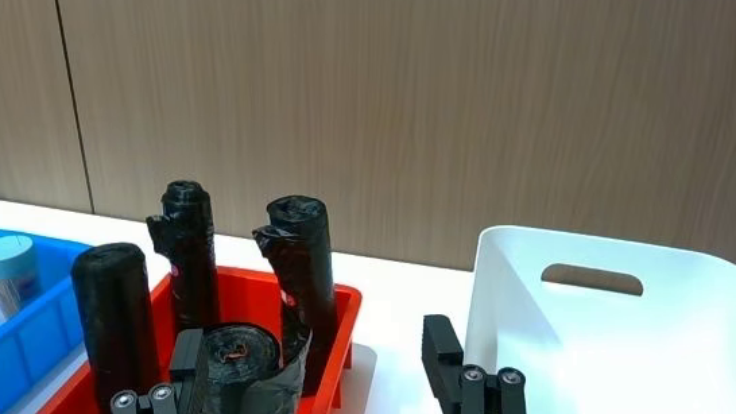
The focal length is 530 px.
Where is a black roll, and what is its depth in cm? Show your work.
Pixel: (108, 275)
Edges: (88, 359), (155, 347)
Apparent size = √((155 − 88)² + (359 − 347)²) = 68 px
Real size ≈ 4.1 cm
Distance = focal length × real size ÷ apparent size = 530 × 4.1 ÷ 68 = 32.0 cm
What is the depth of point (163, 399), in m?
0.14
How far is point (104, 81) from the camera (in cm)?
67.6
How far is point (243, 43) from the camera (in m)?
0.60
